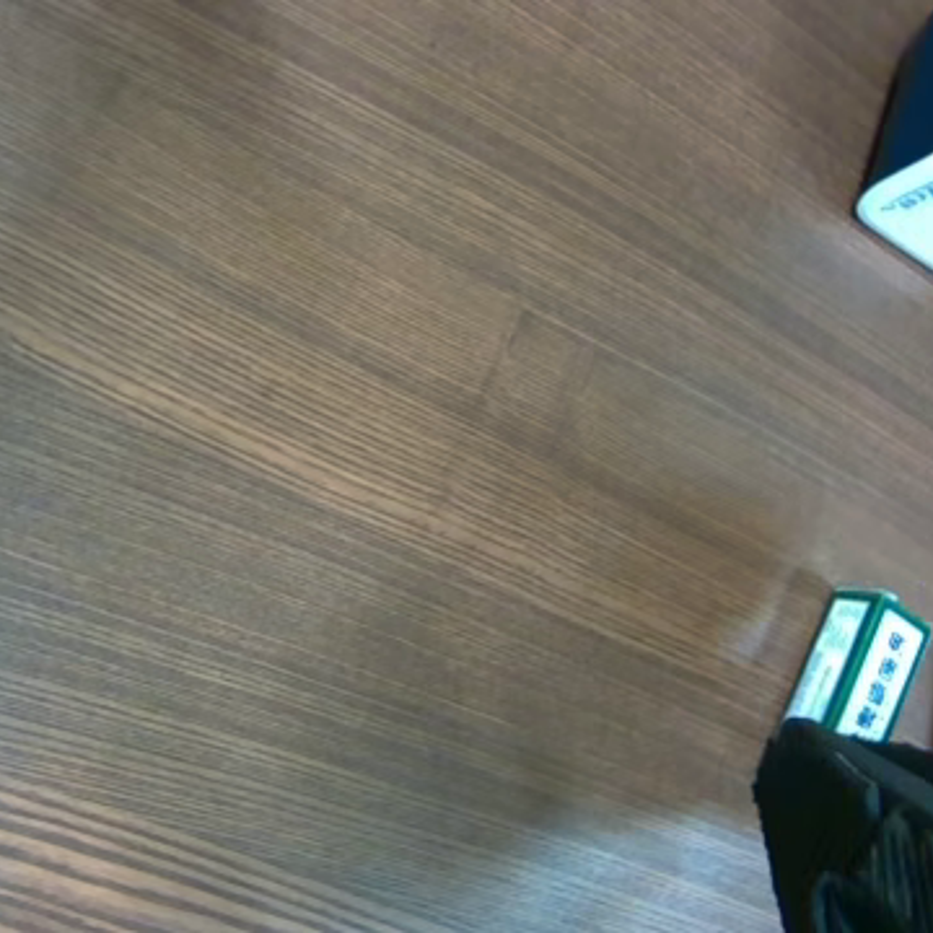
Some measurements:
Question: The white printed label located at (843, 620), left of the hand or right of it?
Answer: right

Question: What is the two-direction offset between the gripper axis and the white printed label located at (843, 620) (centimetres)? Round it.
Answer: 22 to the right / 15 down

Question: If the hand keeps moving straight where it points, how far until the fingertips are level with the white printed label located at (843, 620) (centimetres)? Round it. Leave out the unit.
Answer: 23

